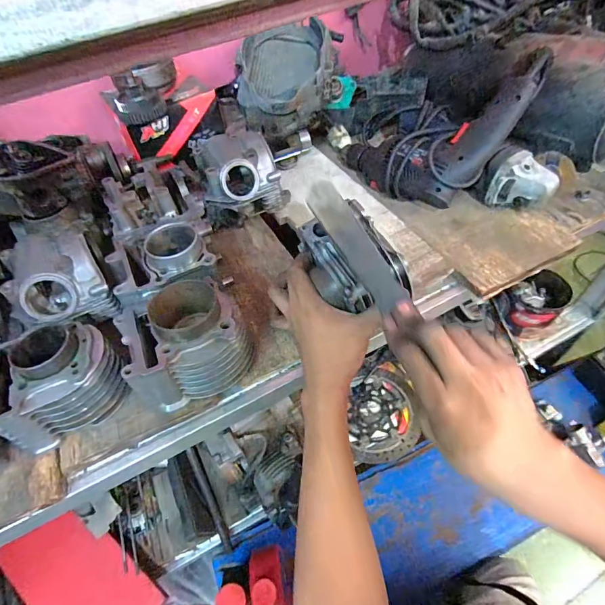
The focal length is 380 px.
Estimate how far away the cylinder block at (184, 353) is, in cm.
42.5
